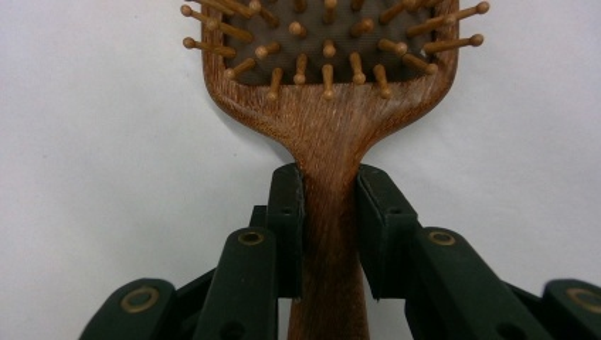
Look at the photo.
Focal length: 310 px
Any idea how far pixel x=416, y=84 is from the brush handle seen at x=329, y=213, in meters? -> 0.043 meters or so.
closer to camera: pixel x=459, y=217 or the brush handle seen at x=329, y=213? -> The brush handle seen at x=329, y=213 is the nearer one.
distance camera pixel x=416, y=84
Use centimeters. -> 8.6 centimeters or so.
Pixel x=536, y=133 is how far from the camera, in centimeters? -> The camera is 11.5 centimeters from pixel x=536, y=133.
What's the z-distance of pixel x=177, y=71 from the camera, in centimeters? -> Maybe 11.2 centimeters.
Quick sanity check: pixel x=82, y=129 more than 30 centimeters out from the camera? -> Nope
